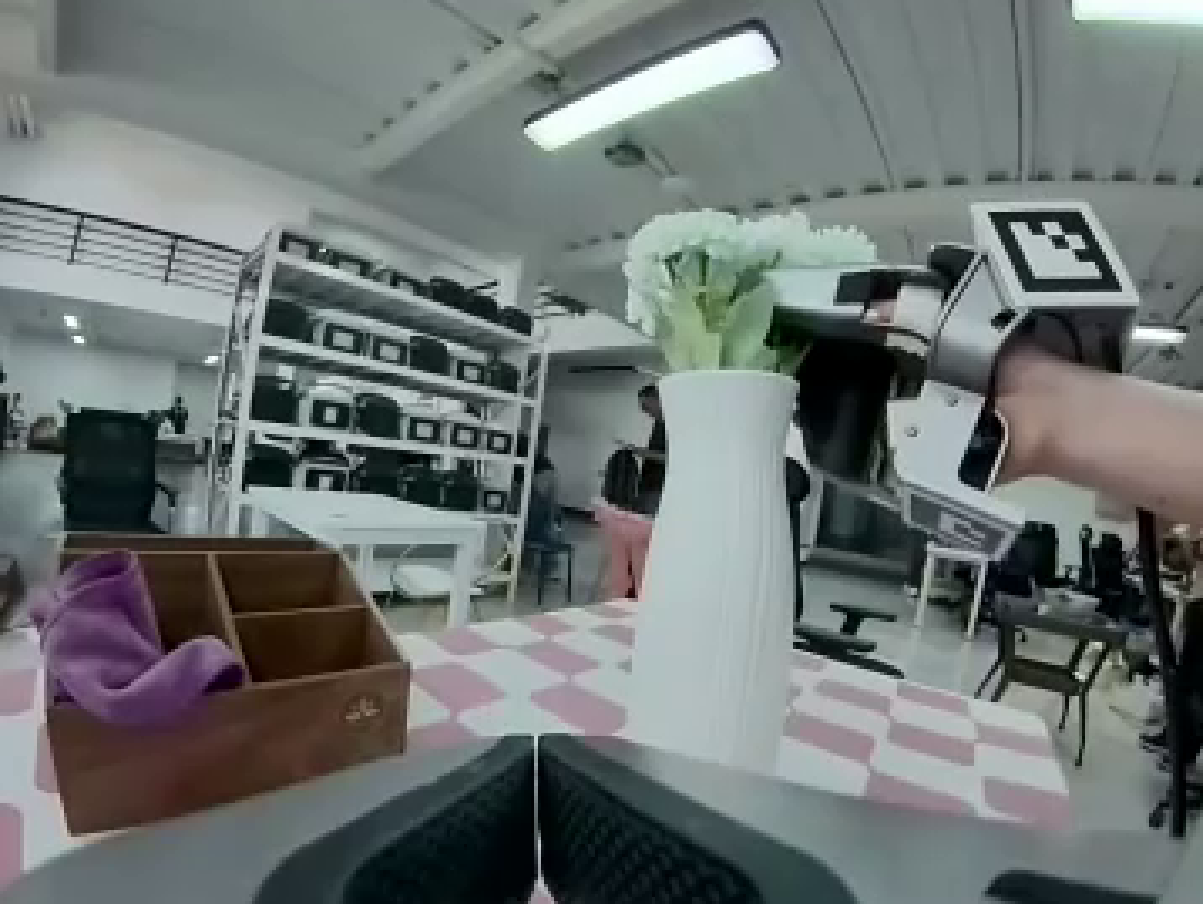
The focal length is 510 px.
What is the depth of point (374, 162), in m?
2.758
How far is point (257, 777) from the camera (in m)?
0.231
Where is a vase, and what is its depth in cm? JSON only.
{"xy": [714, 623], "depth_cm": 21.5}
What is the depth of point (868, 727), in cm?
40.3
